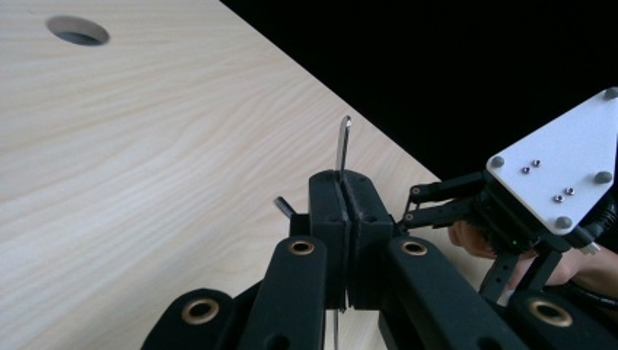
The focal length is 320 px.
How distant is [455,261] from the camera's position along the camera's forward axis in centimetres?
34.6

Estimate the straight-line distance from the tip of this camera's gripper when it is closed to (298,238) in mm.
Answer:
41

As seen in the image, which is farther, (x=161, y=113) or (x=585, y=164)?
(x=161, y=113)

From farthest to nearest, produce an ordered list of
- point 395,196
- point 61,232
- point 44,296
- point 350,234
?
point 395,196
point 61,232
point 44,296
point 350,234

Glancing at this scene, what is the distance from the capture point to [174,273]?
0.20m

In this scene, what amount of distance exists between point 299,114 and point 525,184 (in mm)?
265

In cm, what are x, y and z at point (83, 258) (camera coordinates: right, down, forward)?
(-13.2, 4.9, 18.4)

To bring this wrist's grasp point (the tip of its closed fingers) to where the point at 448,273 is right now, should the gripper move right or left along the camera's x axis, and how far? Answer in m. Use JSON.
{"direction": "right", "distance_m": 0.018}

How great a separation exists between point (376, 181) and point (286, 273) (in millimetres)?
326

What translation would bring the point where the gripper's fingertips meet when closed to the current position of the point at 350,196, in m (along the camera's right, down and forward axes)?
(0.003, -0.001, -0.021)

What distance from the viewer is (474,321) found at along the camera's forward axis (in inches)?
1.98

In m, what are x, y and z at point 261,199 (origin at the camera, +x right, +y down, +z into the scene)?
(-0.042, 0.021, 0.278)

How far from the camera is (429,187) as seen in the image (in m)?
0.25

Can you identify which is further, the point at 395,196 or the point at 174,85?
the point at 395,196

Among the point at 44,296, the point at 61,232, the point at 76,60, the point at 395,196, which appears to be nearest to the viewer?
the point at 44,296

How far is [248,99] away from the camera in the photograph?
36.5cm

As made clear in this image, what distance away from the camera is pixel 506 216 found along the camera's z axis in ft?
0.72

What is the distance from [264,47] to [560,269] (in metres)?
0.43

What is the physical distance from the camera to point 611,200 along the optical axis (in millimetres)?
190

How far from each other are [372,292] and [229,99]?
30.7 cm

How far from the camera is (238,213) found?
25.7 centimetres

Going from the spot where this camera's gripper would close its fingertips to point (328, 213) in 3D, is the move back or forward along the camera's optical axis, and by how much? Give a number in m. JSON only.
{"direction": "back", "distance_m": 0.028}

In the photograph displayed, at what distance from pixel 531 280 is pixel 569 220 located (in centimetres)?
6.1

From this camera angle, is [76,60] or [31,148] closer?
[31,148]

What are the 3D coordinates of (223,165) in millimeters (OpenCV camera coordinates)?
(-76, -9, 282)

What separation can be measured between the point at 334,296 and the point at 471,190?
19.9 cm

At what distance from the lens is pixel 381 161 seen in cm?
41.2
